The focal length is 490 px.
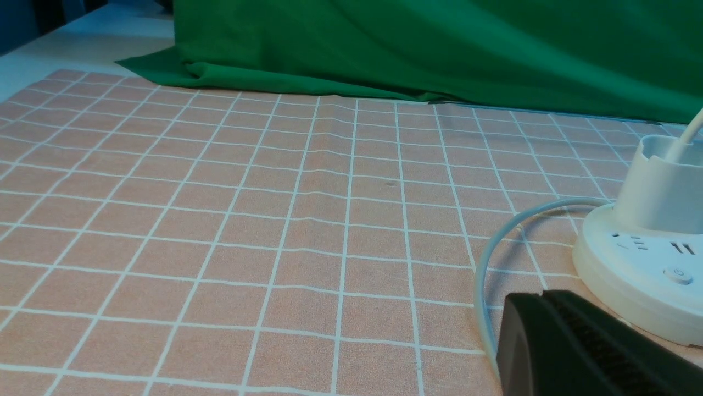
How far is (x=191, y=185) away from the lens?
441 mm

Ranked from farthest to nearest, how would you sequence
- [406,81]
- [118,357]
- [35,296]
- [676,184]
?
[406,81] > [676,184] > [35,296] > [118,357]

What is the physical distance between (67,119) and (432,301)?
43.8 centimetres

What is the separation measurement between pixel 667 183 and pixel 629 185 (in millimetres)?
27

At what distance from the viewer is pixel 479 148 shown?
1.771ft

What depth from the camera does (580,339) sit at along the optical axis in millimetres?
95

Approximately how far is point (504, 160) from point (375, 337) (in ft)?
0.943

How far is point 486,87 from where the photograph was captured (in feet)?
2.098

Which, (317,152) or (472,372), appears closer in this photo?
(472,372)

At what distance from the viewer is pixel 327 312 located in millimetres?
325

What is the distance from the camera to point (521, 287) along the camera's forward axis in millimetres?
356

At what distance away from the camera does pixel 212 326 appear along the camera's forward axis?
309 mm

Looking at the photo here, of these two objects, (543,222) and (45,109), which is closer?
(543,222)

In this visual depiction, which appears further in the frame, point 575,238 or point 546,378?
point 575,238

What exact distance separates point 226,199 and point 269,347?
167 millimetres

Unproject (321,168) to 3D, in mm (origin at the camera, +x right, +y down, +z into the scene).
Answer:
(-31, -35, 482)

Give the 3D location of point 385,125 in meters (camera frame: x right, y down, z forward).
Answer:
(0.036, -0.091, 0.576)

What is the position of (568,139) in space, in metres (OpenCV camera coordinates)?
(0.247, -0.074, 0.574)

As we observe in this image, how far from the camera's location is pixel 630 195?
0.375 meters

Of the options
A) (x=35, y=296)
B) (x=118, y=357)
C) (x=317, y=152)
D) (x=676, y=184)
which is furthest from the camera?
(x=317, y=152)

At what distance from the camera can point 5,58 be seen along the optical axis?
0.675 m

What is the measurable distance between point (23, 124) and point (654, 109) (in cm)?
73.4

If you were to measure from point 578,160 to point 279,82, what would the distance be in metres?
0.364
